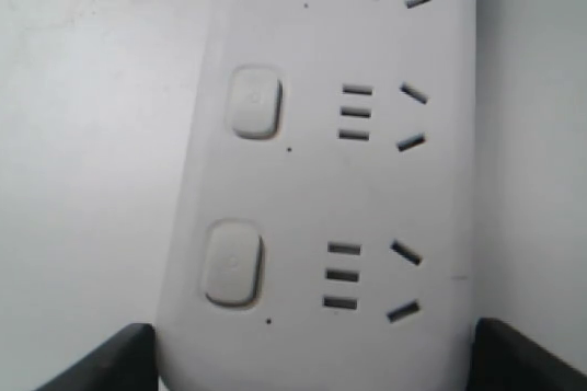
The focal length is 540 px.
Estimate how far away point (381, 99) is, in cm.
11.7
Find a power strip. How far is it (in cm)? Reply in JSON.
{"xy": [315, 306], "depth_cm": 10.4}
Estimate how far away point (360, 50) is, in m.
0.120
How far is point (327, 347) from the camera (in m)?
0.102
